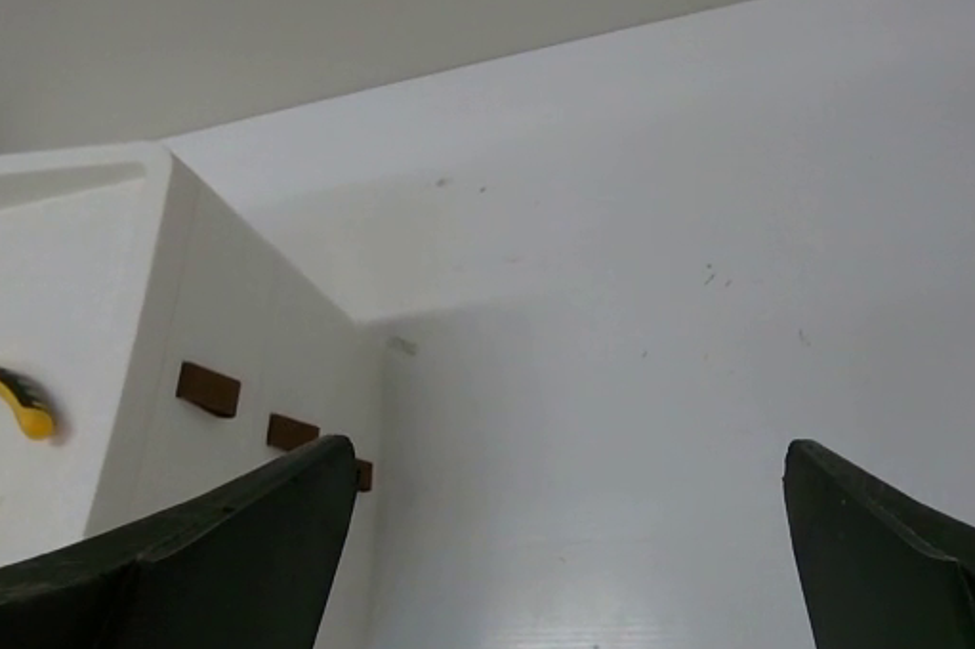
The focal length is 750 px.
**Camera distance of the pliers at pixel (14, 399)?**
35.1 cm.

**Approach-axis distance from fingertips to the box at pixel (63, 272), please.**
21.0 cm.

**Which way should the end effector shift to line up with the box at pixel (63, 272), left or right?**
Left.

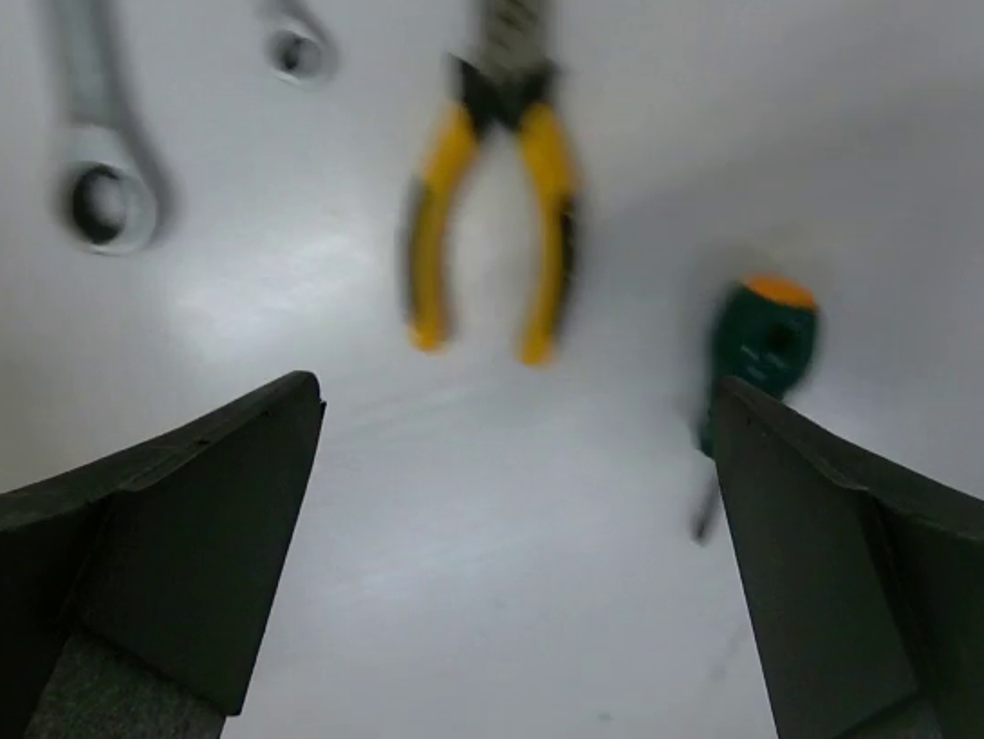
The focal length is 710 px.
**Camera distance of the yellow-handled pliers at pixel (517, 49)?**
22.9 cm.

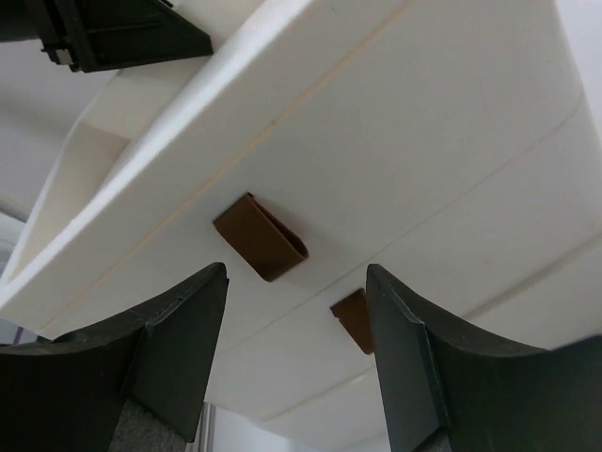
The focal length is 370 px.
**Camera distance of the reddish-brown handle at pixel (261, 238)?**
14.6 cm.

